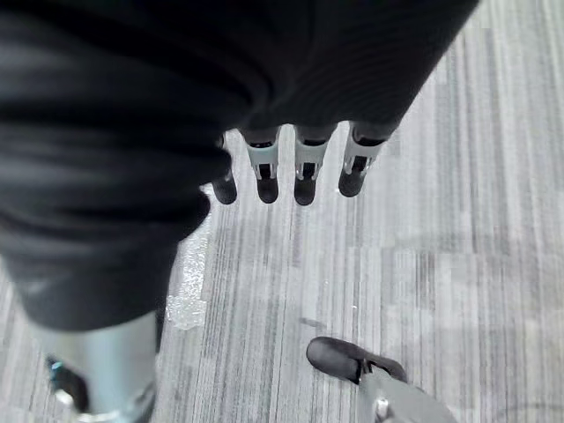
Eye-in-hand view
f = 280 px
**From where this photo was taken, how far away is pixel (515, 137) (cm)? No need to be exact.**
57 centimeters

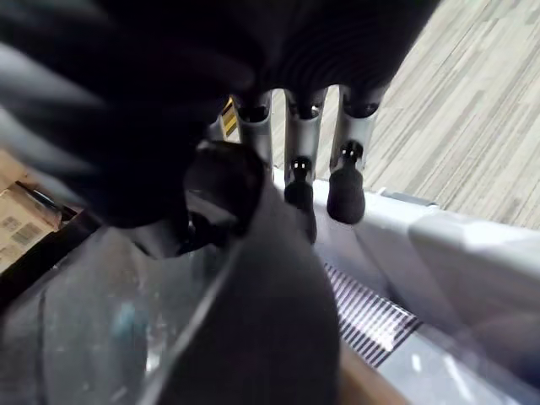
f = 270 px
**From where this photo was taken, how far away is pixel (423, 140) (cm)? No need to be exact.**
80 centimeters

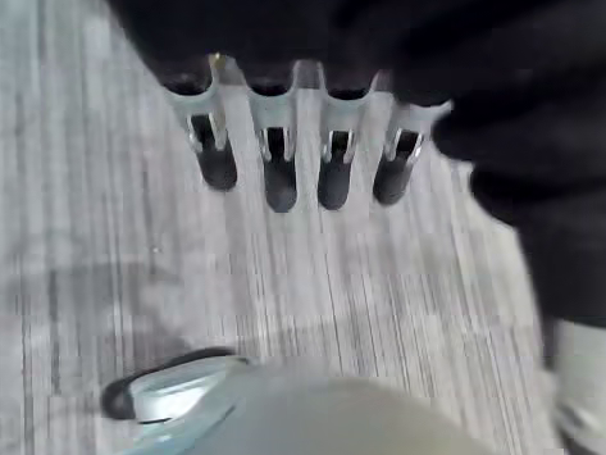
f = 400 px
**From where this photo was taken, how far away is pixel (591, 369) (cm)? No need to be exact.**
12 centimeters

